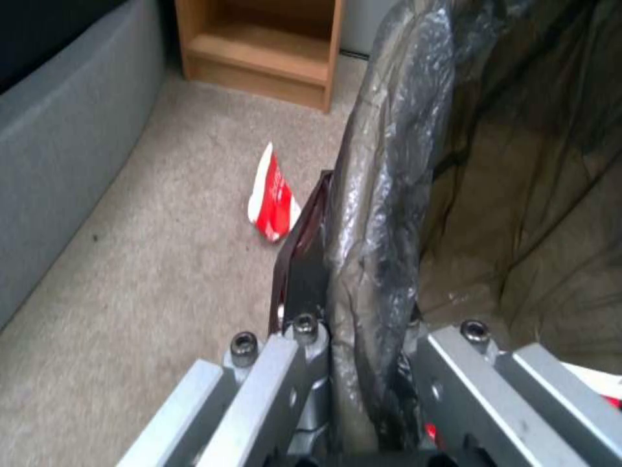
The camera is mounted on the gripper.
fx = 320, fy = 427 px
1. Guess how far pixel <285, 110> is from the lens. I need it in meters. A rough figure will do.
Roughly 0.84 meters
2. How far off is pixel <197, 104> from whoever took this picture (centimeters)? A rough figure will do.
Roughly 81 centimeters
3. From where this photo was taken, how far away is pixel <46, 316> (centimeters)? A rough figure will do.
Roughly 46 centimeters
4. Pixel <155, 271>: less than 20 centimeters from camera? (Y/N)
N
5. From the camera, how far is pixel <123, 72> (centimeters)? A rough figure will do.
Roughly 60 centimeters
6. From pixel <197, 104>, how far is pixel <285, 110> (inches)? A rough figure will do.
Roughly 9 inches
